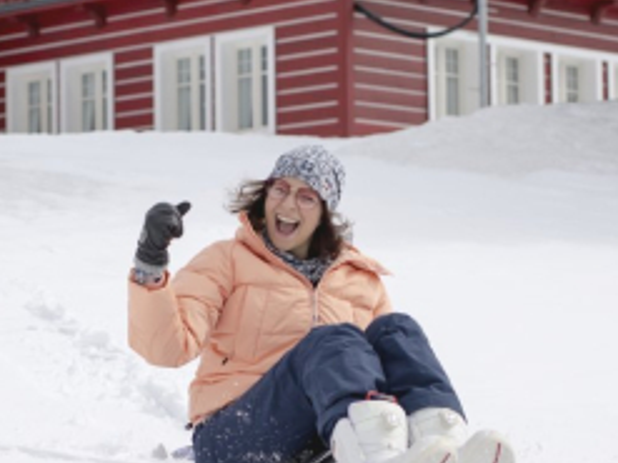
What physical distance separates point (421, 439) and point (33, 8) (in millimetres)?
21465

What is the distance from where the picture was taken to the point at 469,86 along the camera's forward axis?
24689 mm

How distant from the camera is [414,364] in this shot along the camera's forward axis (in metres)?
5.13

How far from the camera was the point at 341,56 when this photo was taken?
2296cm

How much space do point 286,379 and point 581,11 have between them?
836 inches

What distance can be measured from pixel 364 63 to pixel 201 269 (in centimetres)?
1787

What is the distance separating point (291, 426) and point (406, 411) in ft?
1.14

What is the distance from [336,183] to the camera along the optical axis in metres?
5.59

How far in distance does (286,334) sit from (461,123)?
12176 millimetres

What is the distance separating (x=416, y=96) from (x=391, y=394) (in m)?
19.0

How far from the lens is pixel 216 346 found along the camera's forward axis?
559cm

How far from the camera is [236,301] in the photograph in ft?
18.2

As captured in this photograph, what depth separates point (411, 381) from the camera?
5127 millimetres

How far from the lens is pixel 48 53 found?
2621cm

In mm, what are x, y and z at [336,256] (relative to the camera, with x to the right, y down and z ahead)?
(80, 73, 5614)

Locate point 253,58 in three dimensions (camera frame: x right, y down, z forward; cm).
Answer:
(-69, -216, 2413)

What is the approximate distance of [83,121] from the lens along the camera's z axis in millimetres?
26045

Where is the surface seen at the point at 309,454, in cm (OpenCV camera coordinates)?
(0, 62, 536)
